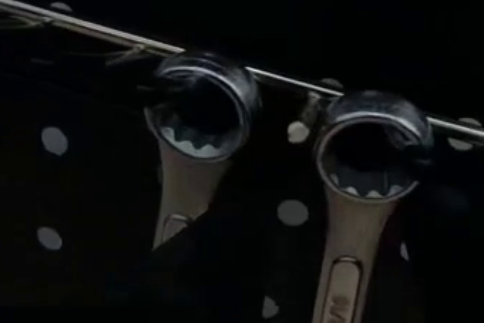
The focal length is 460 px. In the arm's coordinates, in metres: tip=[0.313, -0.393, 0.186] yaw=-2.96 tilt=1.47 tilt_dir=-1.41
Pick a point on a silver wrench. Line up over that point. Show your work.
Silver wrench: at (370, 115)
Spot straight below the gripper: (334, 187)
Gap right in the image ≈ -0.002 m
Gap up in the image ≈ -0.017 m (measured parallel to the ground, though from here the point appears above the landing spot)
Image right, in the arm's axes = (cos(yaw), sin(yaw)) = (cos(-2.96), sin(-2.96)) = (-0.984, -0.181)
Image up, in the arm's axes = (-sin(yaw), cos(yaw)) = (0.181, -0.984)
Move = gap right · image right + gap up · image up = -0.002 · (-0.984, -0.181) + (-0.017) · (0.181, -0.984) = (-0.001, 0.017) m
New position = tip + move = (0.313, -0.393) + (-0.001, 0.017) = (0.312, -0.376) m
Length of the move = √((-0.001)² + 0.017²) = 0.017 m
Lined up already (within 0.02 m)? 0.017 < 0.02, so yes
